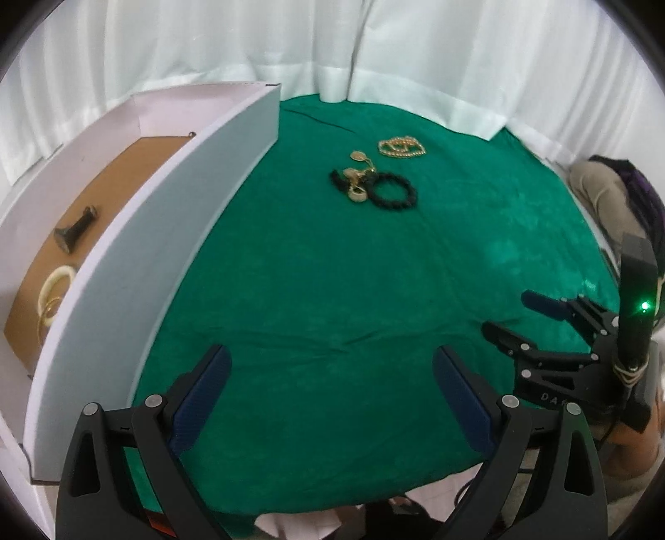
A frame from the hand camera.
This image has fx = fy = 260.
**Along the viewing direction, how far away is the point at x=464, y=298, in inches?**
The distance between the lens and the point at x=464, y=298 is 9.3 inches.

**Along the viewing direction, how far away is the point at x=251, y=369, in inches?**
The distance between the lens and the point at x=251, y=369 is 6.9 inches.

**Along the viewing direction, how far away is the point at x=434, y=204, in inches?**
The distance between the lens and the point at x=434, y=204 is 12.6 inches.

